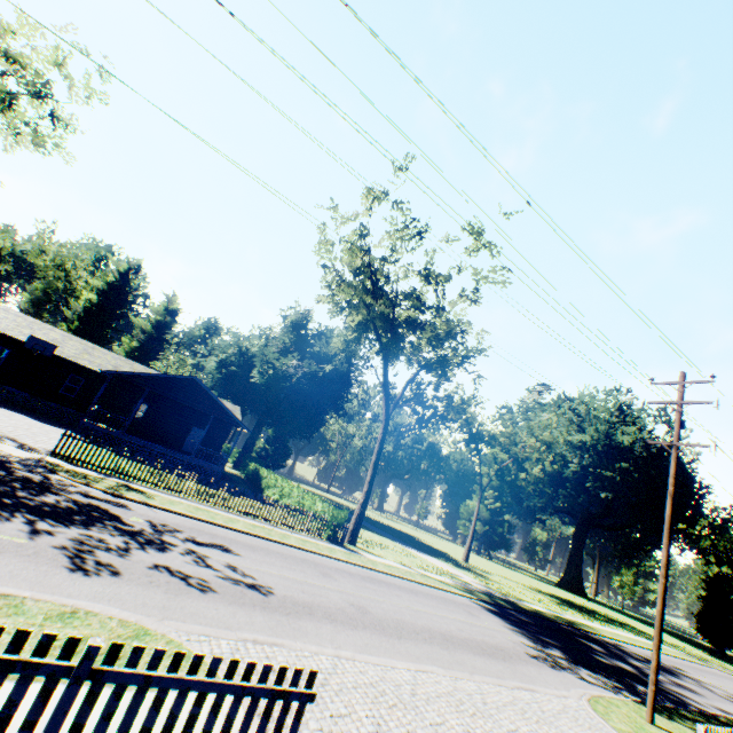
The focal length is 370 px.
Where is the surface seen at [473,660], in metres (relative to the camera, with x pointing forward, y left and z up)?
(10.88, -3.18, -8.72)

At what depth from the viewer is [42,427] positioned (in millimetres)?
22203

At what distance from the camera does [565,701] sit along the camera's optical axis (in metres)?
10.4

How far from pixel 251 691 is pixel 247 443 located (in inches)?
1925

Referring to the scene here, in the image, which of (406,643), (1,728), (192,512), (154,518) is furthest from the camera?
(192,512)

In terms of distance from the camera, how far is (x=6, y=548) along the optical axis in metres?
7.07

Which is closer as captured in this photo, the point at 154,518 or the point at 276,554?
the point at 154,518

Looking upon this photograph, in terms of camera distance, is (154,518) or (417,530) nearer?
(154,518)

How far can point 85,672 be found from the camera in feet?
10.6

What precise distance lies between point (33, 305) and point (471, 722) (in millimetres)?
96956

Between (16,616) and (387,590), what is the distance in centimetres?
1309

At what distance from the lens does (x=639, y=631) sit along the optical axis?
4156cm

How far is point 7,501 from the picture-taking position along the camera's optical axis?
30.3ft

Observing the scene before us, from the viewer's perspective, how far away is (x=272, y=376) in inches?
1677

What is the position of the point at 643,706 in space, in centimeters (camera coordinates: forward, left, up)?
(1264, -954, -1171)

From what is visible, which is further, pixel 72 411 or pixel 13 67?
pixel 72 411

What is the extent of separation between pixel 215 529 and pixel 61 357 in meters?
24.1

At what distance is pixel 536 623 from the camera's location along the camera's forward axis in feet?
69.5

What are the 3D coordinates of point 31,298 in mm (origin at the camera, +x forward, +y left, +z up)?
(73250, 66955, 13620)

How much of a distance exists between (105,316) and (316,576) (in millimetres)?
60624

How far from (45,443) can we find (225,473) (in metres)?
20.7

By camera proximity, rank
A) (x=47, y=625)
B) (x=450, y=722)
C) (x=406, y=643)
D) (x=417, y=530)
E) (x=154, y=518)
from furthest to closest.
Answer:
1. (x=417, y=530)
2. (x=154, y=518)
3. (x=406, y=643)
4. (x=450, y=722)
5. (x=47, y=625)

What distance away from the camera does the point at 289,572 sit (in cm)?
1252
